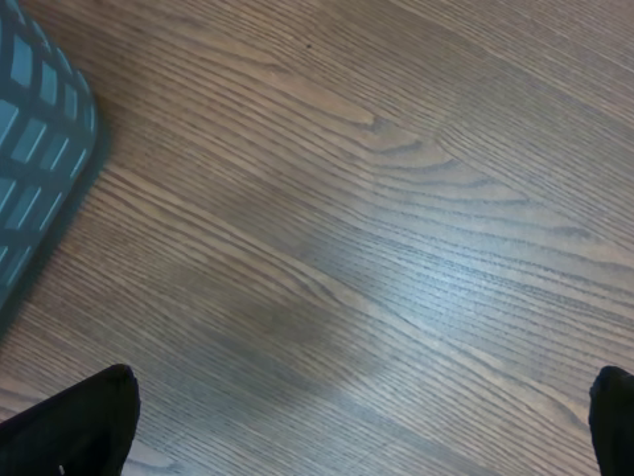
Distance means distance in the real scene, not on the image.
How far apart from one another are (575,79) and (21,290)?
0.430 m

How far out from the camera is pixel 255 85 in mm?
324

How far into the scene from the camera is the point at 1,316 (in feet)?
0.989

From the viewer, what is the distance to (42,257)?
0.308 meters

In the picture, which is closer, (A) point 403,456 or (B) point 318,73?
(A) point 403,456

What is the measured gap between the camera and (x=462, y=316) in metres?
0.302

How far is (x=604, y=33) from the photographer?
321mm

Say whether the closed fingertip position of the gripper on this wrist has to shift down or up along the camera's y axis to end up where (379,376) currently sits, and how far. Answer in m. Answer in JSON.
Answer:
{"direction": "down", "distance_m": 0.063}

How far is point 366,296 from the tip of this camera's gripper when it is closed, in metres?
0.213

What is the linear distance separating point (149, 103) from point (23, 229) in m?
0.124

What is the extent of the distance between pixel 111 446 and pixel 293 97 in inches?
10.83

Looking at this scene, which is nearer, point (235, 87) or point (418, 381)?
point (418, 381)

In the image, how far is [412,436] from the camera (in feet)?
0.966

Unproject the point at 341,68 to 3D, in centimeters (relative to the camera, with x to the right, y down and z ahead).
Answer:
(1.9, -12.8, 32.3)

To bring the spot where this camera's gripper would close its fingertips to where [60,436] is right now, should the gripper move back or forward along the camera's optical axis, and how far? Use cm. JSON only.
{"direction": "back", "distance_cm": 1.9}

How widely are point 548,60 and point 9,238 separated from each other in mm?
382

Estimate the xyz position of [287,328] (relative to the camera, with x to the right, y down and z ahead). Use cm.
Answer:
(-2.0, 6.4, 30.5)

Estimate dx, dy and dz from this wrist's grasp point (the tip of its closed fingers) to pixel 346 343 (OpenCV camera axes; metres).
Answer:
(0.013, 0.040, 0.208)

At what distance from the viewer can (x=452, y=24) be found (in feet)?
1.066

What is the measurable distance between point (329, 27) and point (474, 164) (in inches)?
5.99

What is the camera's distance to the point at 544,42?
321mm

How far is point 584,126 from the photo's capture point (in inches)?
12.36

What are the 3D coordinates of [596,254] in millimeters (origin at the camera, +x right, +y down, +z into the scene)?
(212, 13, 304)

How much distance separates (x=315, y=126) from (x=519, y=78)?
164mm
